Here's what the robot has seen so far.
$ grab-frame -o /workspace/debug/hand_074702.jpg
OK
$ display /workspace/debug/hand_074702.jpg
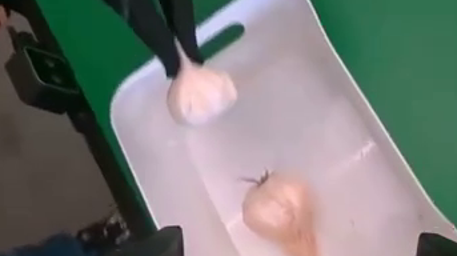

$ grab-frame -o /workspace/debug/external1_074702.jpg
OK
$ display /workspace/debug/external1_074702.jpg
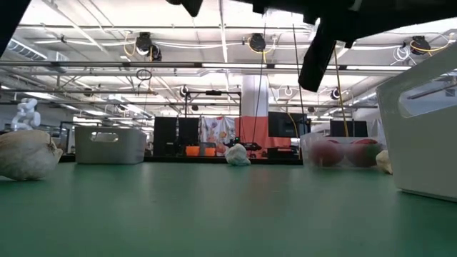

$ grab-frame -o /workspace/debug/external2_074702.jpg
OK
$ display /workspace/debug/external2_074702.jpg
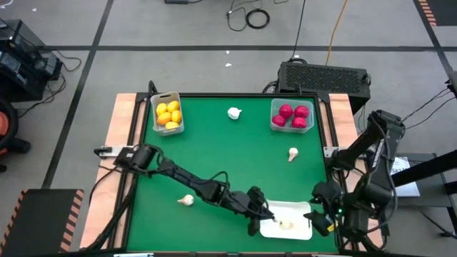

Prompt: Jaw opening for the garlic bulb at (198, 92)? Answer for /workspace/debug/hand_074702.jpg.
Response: ~1.1 inches

